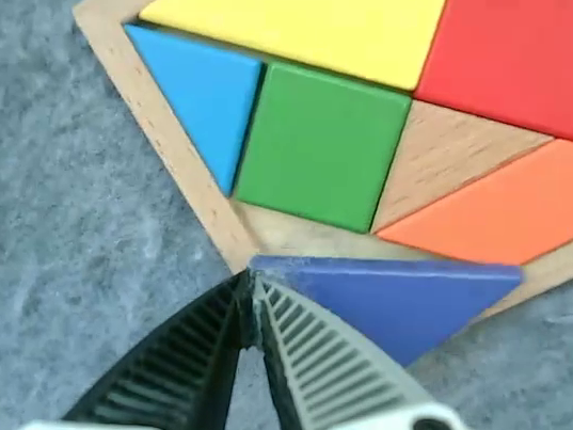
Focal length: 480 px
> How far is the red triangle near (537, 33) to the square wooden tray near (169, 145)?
3.6 inches.
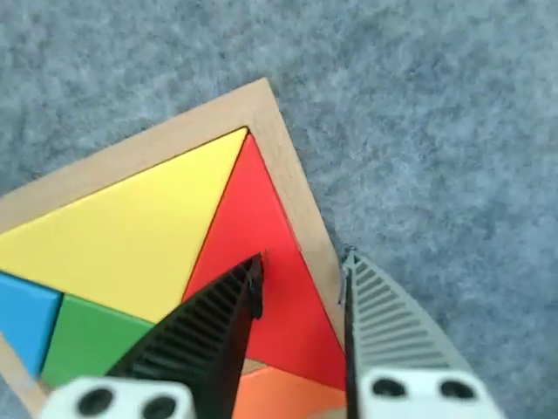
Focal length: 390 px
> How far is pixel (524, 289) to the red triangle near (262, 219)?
3.7 inches.
